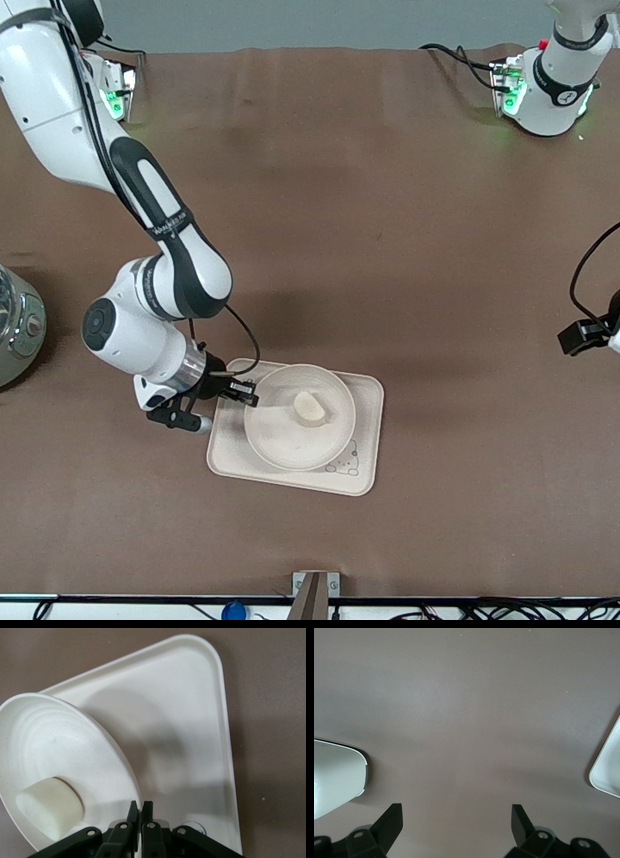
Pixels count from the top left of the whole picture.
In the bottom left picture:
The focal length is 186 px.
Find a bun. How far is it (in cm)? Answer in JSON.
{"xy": [50, 806], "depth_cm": 18.3}
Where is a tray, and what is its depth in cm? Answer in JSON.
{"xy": [191, 723], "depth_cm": 15.3}
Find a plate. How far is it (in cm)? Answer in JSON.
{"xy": [58, 752], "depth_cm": 19.7}
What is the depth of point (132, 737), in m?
0.184
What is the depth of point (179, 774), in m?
0.164
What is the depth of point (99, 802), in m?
0.194
